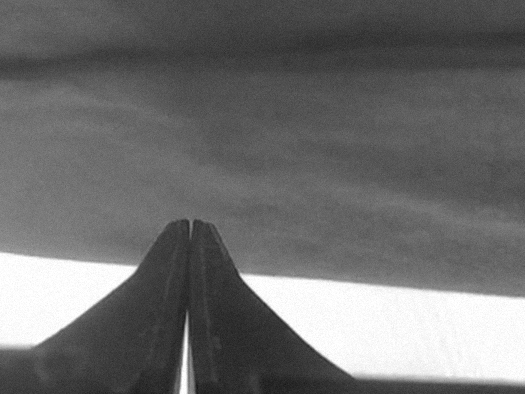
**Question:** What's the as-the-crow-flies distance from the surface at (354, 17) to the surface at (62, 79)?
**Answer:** ~7.0 cm

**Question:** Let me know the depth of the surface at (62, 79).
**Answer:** ~14.9 cm

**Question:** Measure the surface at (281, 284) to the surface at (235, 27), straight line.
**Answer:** ~10.3 cm

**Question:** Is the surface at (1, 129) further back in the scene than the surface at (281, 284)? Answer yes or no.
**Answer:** No

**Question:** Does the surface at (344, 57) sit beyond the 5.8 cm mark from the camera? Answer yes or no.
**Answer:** Yes

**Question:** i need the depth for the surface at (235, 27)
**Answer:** ~13.1 cm

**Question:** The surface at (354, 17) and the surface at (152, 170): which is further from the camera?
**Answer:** The surface at (152, 170)

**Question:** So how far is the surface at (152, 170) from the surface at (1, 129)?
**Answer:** ~4.4 cm

